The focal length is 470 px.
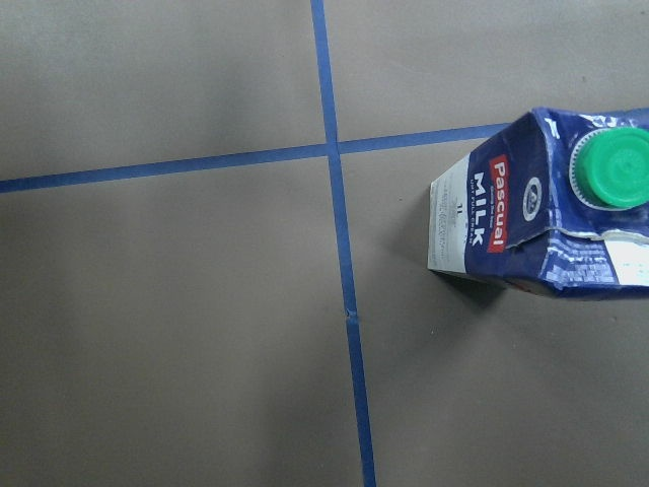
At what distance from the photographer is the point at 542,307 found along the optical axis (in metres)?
0.37

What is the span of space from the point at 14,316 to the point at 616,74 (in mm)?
517

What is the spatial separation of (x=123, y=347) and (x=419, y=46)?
0.34m

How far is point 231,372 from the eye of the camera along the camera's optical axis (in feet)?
1.23

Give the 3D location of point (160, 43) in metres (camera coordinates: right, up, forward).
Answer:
(-0.132, 0.163, 0.379)

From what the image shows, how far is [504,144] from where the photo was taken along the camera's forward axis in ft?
0.72

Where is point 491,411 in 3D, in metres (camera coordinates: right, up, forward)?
(0.131, -0.130, 0.370)

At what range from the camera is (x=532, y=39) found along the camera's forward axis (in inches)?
14.73

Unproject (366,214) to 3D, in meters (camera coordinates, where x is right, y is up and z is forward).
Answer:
(0.033, 0.025, 0.374)

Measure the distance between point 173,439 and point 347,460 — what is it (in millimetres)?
138

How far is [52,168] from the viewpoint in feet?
1.24

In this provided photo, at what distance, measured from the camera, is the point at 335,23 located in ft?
1.24

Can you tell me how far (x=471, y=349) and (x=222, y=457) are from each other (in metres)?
0.21

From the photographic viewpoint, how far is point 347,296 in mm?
374

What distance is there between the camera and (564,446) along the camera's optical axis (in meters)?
0.37

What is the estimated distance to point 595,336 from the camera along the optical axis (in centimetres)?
37.0

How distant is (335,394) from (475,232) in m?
0.19

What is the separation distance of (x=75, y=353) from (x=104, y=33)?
0.847 feet
